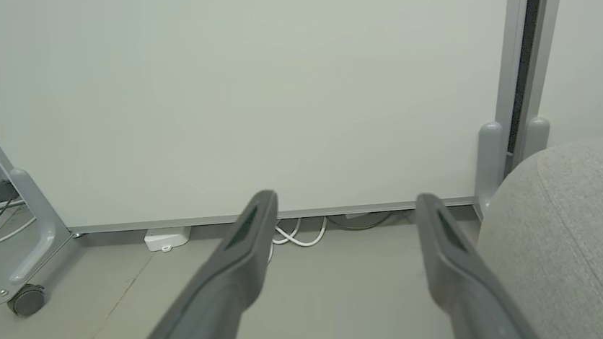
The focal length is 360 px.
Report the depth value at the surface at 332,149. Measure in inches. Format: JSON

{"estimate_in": 26.1}

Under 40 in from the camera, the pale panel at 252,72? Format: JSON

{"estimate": true}

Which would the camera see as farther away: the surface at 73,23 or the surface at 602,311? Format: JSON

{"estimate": "surface at 73,23"}

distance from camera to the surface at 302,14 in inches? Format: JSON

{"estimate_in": 21.5}

